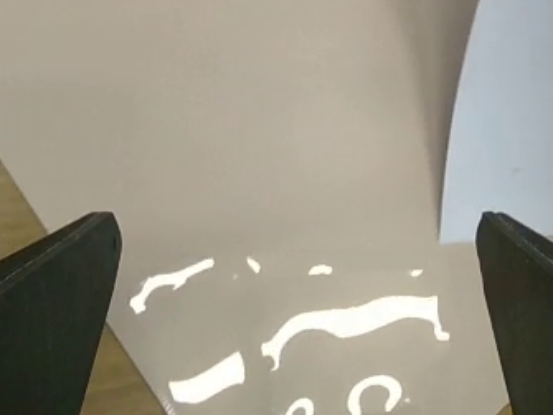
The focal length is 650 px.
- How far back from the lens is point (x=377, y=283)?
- About 30.9 centimetres.
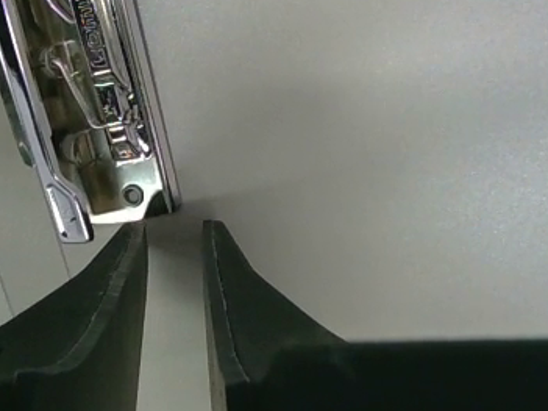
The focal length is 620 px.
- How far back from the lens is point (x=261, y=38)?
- About 14.4 centimetres.
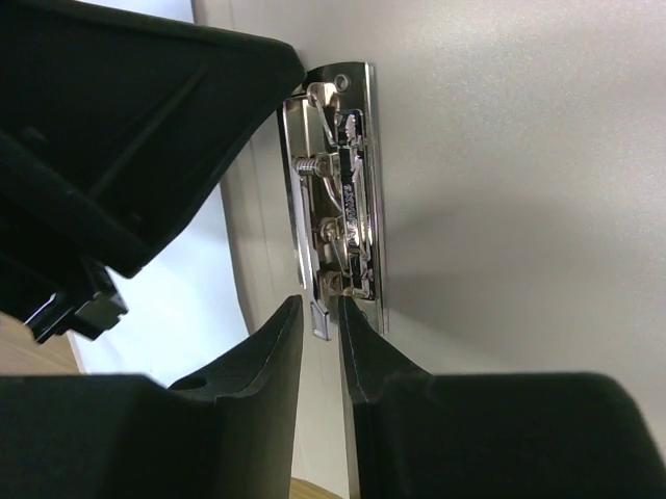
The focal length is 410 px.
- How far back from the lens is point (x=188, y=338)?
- About 23.4 centimetres.
